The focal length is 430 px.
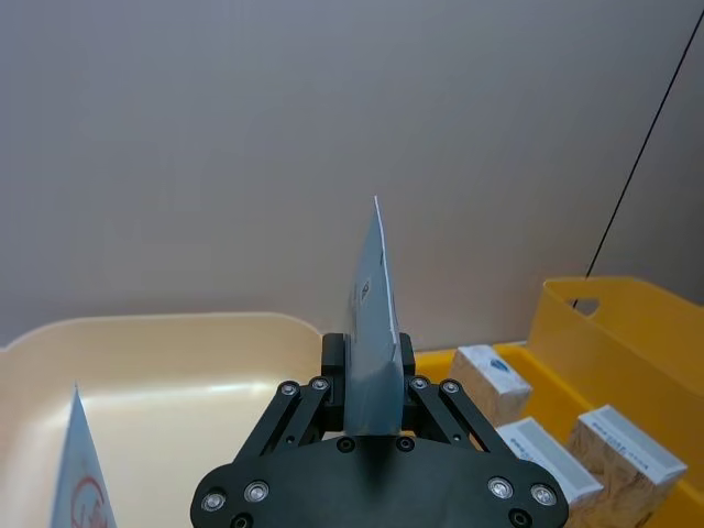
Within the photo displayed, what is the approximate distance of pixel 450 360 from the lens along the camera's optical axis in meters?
0.416

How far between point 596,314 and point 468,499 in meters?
0.571

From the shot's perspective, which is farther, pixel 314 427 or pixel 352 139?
pixel 352 139

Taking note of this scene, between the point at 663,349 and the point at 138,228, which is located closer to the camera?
the point at 138,228

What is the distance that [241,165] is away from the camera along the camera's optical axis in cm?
35.9

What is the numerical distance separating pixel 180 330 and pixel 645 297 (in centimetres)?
57.9

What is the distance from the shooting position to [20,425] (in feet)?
1.069

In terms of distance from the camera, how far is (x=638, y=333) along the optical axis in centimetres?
58.2

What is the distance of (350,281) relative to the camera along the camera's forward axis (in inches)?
17.96

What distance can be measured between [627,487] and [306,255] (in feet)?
1.022

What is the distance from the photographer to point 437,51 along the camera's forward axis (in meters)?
0.378

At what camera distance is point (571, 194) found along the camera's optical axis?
524mm

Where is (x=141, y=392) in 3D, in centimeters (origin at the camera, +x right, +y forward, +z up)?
(-19.2, 39.3, -11.6)

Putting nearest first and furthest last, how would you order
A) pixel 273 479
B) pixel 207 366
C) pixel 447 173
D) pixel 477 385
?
pixel 273 479 < pixel 477 385 < pixel 207 366 < pixel 447 173

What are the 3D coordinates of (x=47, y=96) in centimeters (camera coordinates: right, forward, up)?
(-20.5, 29.0, 11.5)

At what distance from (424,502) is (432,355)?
1.053 feet

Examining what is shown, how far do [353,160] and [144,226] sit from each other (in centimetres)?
18.8

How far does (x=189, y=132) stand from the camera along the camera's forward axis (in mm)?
333

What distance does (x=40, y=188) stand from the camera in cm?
31.3

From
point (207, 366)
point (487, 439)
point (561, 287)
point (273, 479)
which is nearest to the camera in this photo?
point (273, 479)

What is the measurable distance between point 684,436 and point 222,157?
1.483 ft

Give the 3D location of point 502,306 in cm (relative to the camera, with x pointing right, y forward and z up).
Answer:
(20.0, 57.1, -5.3)

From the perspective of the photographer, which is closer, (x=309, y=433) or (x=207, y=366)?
(x=309, y=433)
